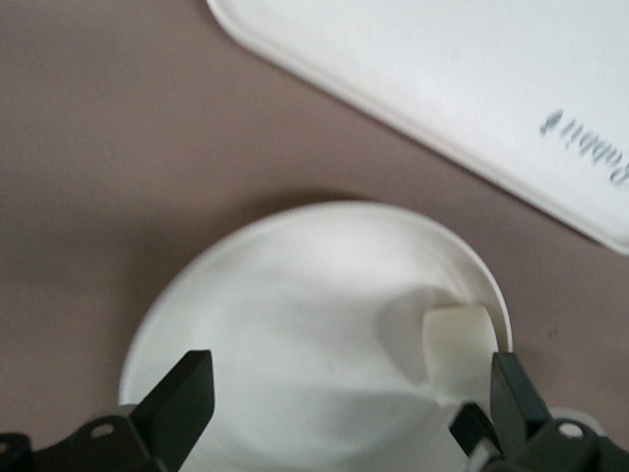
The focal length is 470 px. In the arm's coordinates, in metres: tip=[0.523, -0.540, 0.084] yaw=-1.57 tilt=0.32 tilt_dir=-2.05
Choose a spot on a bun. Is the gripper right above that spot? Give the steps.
Bun: at (458, 344)
Where the gripper would land: (314, 287)
Error right in the picture ≈ 0.072 m
Error up in the picture ≈ -0.035 m
Picture right, in the arm's axes = (cos(yaw), sin(yaw)) = (cos(-1.57), sin(-1.57)) = (0.001, -1.000)
Picture up, in the arm's axes = (-sin(yaw), cos(yaw)) = (1.000, 0.001)
Move = error right · picture right + error up · picture up = 0.072 · (0.001, -1.000) + (-0.035) · (1.000, 0.001) = (-0.035, -0.072) m
Target = tip + move = (0.523, -0.540) + (-0.035, -0.072) = (0.488, -0.612) m
Length of the move = √((-0.035)² + (-0.072)²) = 0.080 m
Lined up (within 0.02 m)? 0.080 ≥ 0.02, so no
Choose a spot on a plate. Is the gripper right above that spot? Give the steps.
Plate: at (305, 331)
Where the gripper would land: (314, 287)
Error right in the picture ≈ -0.006 m
Error up in the picture ≈ -0.025 m
Picture right, in the arm's axes = (cos(yaw), sin(yaw)) = (cos(-1.57), sin(-1.57)) = (0.001, -1.000)
Picture up, in the arm's axes = (-sin(yaw), cos(yaw)) = (1.000, 0.001)
Move = error right · picture right + error up · picture up = -0.006 · (0.001, -1.000) + (-0.025) · (1.000, 0.001) = (-0.025, 0.006) m
Target = tip + move = (0.523, -0.540) + (-0.025, 0.006) = (0.498, -0.534) m
Length of the move = √((-0.025)² + 0.006²) = 0.026 m
Lined up (within 0.02 m)? 0.026 ≥ 0.02, so no
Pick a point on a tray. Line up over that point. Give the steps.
Tray: at (477, 37)
Where the gripper would land: (314, 287)
Error right in the picture ≈ 0.088 m
Error up in the picture ≈ 0.122 m
Picture right, in the arm's axes = (cos(yaw), sin(yaw)) = (cos(-1.57), sin(-1.57)) = (0.001, -1.000)
Picture up, in the arm's axes = (-sin(yaw), cos(yaw)) = (1.000, 0.001)
Move = error right · picture right + error up · picture up = 0.088 · (0.001, -1.000) + 0.122 · (1.000, 0.001) = (0.122, -0.088) m
Target = tip + move = (0.523, -0.540) + (0.122, -0.088) = (0.645, -0.628) m
Length of the move = √(0.122² + (-0.088)²) = 0.150 m
Lined up before the move (within 0.02 m)? 0.150 ≥ 0.02, so no
